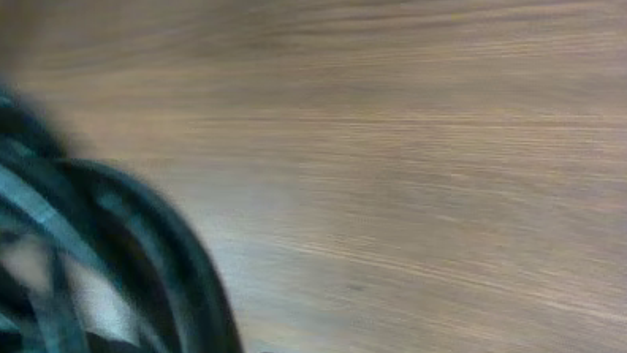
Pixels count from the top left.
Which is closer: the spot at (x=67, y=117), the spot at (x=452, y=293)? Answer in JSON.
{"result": "spot at (x=452, y=293)"}
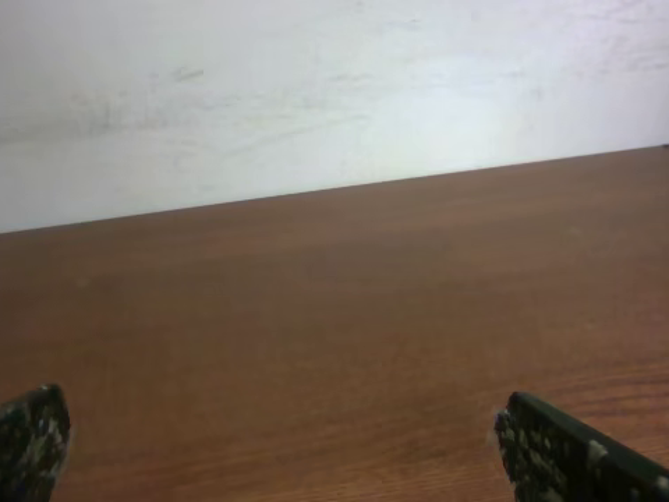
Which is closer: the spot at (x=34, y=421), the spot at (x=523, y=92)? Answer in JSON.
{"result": "spot at (x=34, y=421)"}
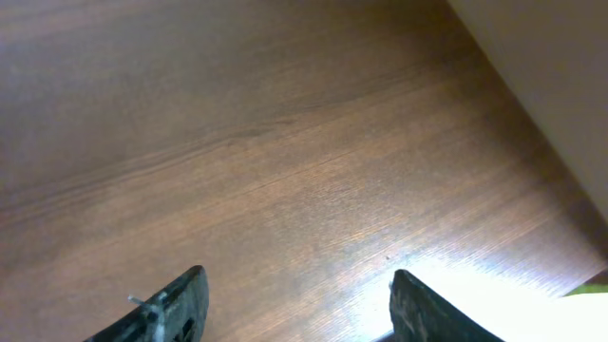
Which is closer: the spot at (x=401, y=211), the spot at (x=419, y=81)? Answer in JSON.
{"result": "spot at (x=401, y=211)"}
